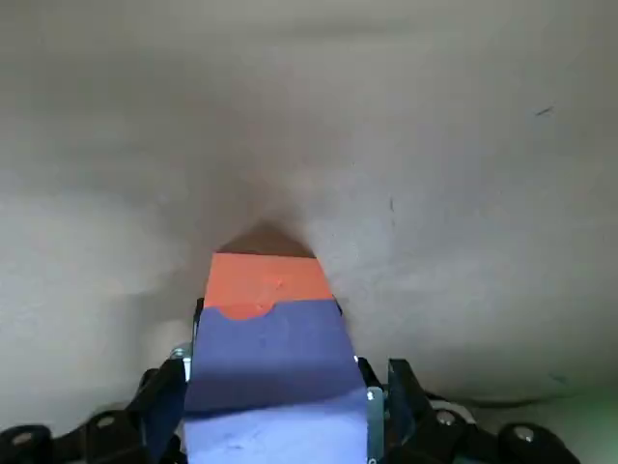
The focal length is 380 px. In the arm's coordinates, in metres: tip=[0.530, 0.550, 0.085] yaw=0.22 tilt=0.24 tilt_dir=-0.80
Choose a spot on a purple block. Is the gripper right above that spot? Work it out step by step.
Purple block: pixel (274, 363)
Going straight down, the gripper lands at: (289, 364)
Gap right in the image ~ -0.006 m
Gap up in the image ~ 0.014 m
Image right, in the arm's axes = (cos(yaw), sin(yaw)) = (cos(0.22), sin(0.22)) = (0.976, 0.218)
Image up, in the arm's axes = (-sin(yaw), cos(yaw)) = (-0.218, 0.976)
Move = gap right * image right + gap up * image up = -0.006 * (0.976, 0.218) + 0.014 * (-0.218, 0.976) = (-0.009, 0.012) m
New position = tip + move = (0.530, 0.550) + (-0.009, 0.012) = (0.521, 0.562) m
Length of the move = sqrt((-0.009)**2 + 0.012**2) = 0.015 m
Lined up (within 0.02 m)? 0.015 < 0.02, so yes
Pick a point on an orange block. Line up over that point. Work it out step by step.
Orange block: pixel (270, 281)
Going straight down, the gripper lands at: (289, 364)
Gap right in the image ~ -0.006 m
Gap up in the image ~ 0.017 m
Image right, in the arm's axes = (cos(yaw), sin(yaw)) = (cos(0.22), sin(0.22)) = (0.976, 0.218)
Image up, in the arm's axes = (-sin(yaw), cos(yaw)) = (-0.218, 0.976)
Move = gap right * image right + gap up * image up = -0.006 * (0.976, 0.218) + 0.017 * (-0.218, 0.976) = (-0.010, 0.015) m
New position = tip + move = (0.530, 0.550) + (-0.010, 0.015) = (0.520, 0.565) m
Length of the move = sqrt((-0.010)**2 + 0.015**2) = 0.018 m
Lined up before the move (within 0.02 m)? 0.018 < 0.02, so yes
